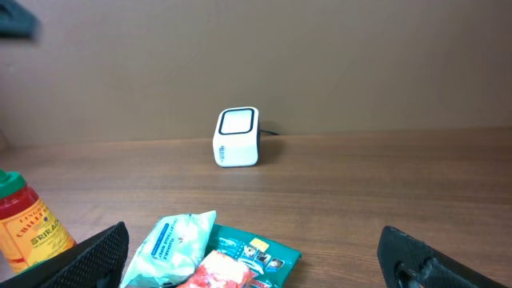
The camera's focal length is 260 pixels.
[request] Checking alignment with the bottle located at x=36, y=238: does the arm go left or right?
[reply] Pretty sure it's left.
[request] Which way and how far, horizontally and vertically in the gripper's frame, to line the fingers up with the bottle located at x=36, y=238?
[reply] The gripper should go 22.8 centimetres to the left and 13.2 centimetres down.
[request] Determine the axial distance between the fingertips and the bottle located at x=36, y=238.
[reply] The bottle located at x=36, y=238 is 12.9 centimetres ahead.
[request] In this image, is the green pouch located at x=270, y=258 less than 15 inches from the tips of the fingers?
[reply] Yep.
